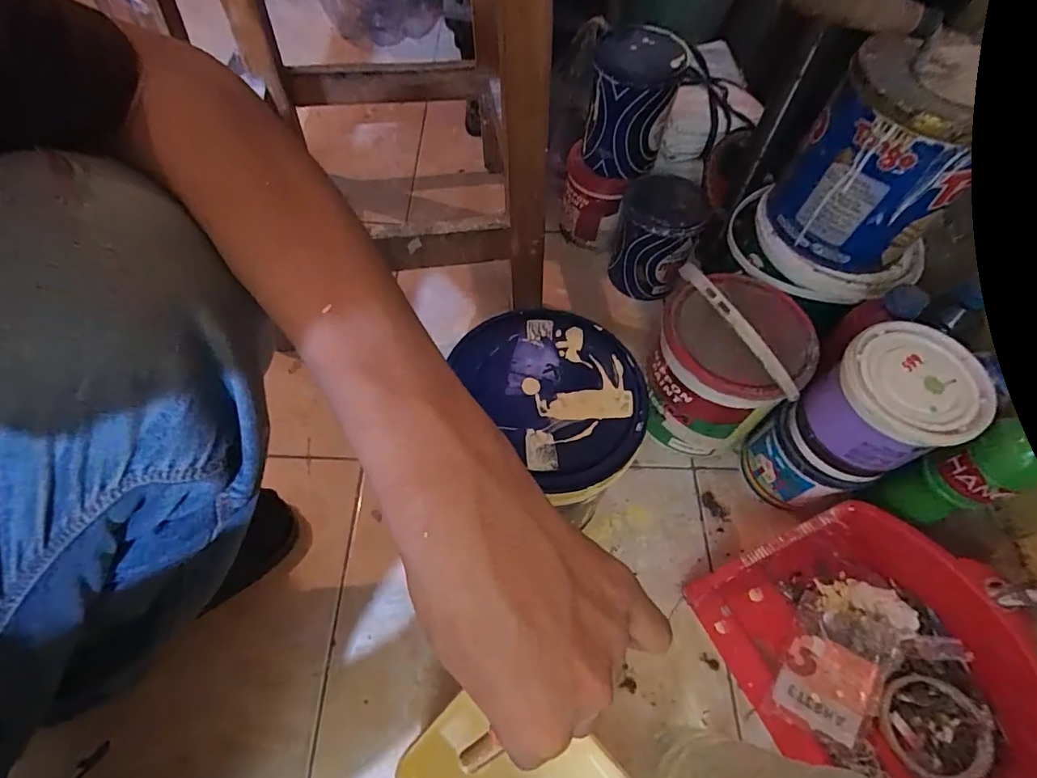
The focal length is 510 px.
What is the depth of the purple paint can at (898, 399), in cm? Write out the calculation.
Opposite edges: (809, 427), (979, 361)
Real size ~ 16.5 cm
Apparent size = sqrt((979 - 809)**2 + (427 - 361)**2) = 182 px
Distance from the camera = focal length * real size / apparent size = 510 * 16.5 / 182 = 46.2 cm
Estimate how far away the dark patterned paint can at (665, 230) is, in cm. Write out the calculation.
Opposite edges: (682, 177), (626, 297)
Real size ~ 18.4 cm
Apparent size = sqrt((682 - 626)**2 + (297 - 177)**2) = 132 px
Distance from the camera = focal length * real size / apparent size = 510 * 18.4 / 132 = 71.1 cm
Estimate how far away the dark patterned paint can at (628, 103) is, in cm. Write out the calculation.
Opposite edges: (650, 25), (600, 176)
Real size ~ 20.0 cm
Apparent size = sqrt((650 - 600)**2 + (176 - 25)**2) = 159 px
Distance from the camera = focal length * real size / apparent size = 510 * 20.0 / 159 = 64.2 cm
